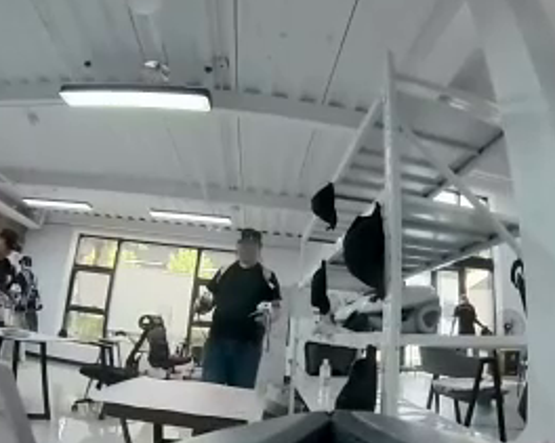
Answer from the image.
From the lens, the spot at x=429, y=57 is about 186 centimetres away.
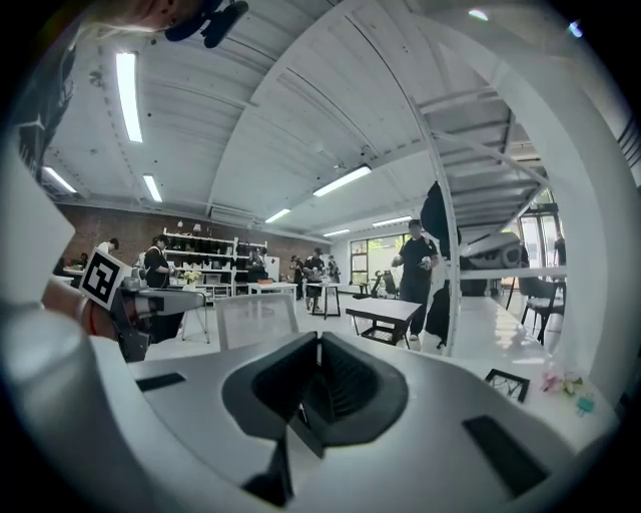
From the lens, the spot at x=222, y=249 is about 395 centimetres away.
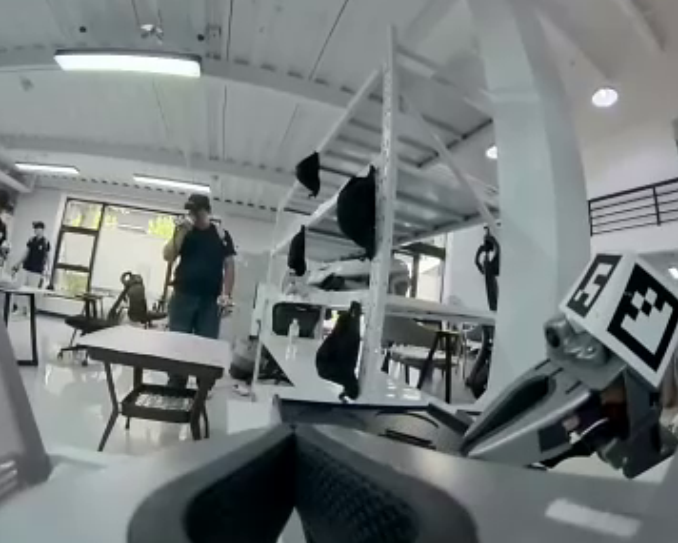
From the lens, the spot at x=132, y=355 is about 102 centimetres away.
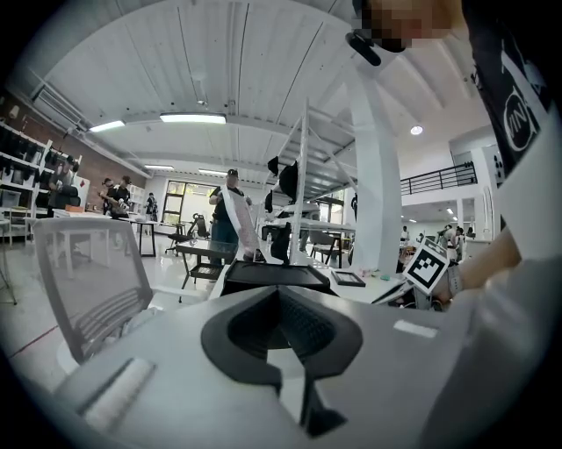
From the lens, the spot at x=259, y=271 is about 34 centimetres away.
